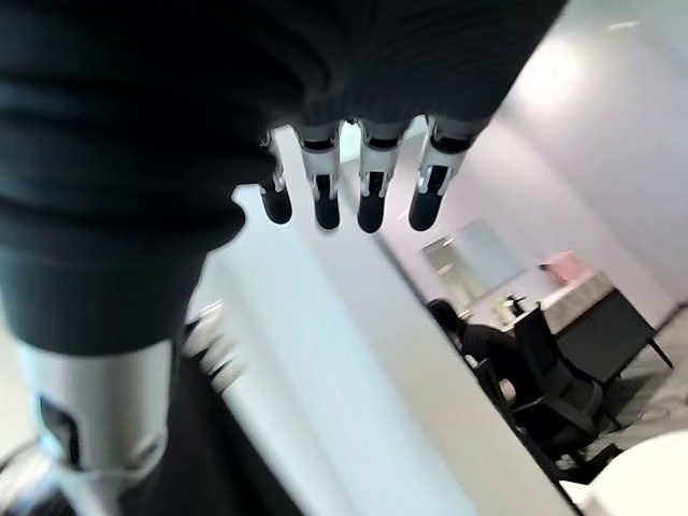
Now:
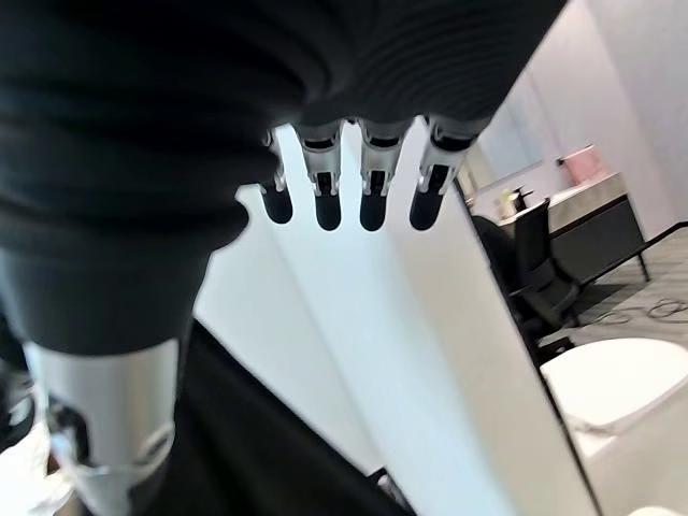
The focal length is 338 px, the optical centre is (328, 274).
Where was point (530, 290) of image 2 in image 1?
[552, 396]
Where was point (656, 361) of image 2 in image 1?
out of view
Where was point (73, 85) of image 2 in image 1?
on the gripper
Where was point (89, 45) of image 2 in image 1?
on the gripper
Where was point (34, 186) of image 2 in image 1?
on the gripper
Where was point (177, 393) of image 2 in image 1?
on the gripper
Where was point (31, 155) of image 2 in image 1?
on the gripper
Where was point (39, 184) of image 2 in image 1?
on the gripper
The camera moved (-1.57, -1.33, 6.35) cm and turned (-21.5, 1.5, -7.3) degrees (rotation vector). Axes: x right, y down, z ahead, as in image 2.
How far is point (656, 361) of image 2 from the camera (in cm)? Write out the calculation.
In image 1: out of view, so can't triangulate
Estimated depth ~ 83.5 cm
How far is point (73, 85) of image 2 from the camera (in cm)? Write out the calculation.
In image 1: it moves with the camera, so can't triangulate
Estimated depth ~ 5.0 cm
